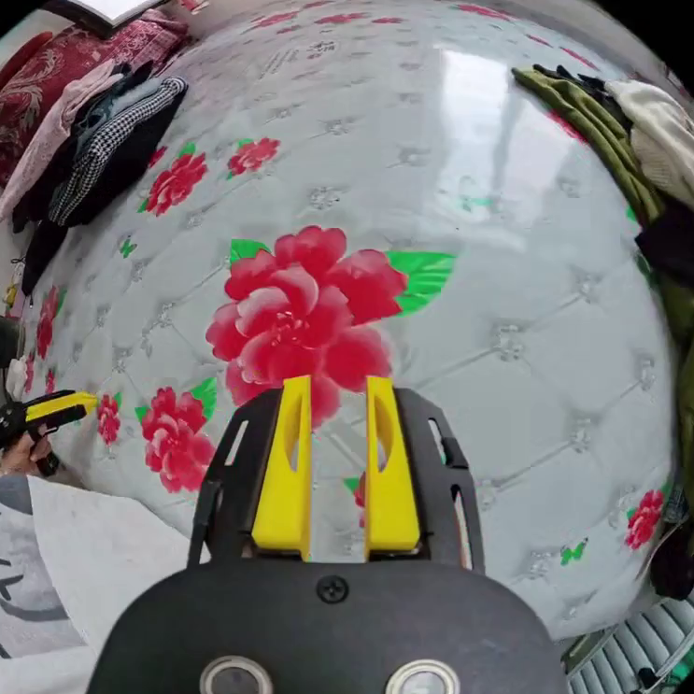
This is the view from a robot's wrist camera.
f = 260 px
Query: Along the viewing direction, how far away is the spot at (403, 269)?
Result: 244mm
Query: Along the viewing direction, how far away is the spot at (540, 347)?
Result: 207mm
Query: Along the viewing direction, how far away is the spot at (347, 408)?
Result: 232mm
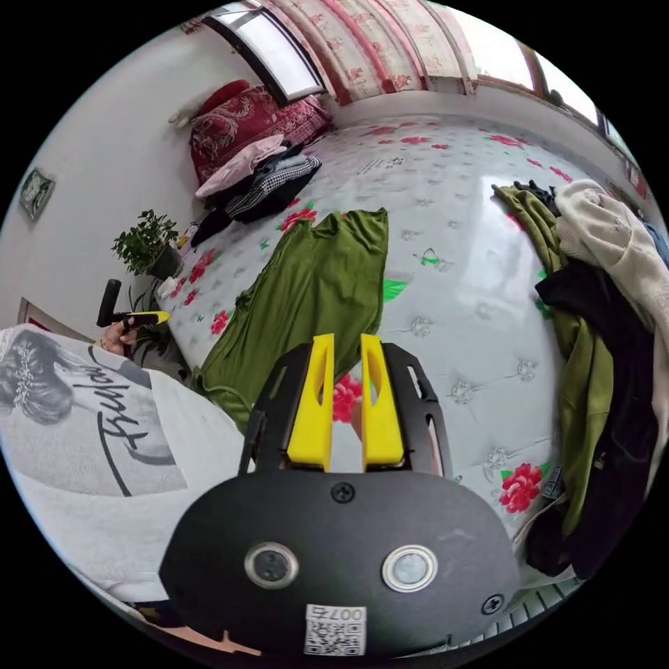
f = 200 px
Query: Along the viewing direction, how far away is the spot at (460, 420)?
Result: 241mm
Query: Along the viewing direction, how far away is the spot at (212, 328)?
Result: 540mm
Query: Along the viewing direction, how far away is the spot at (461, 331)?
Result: 286mm
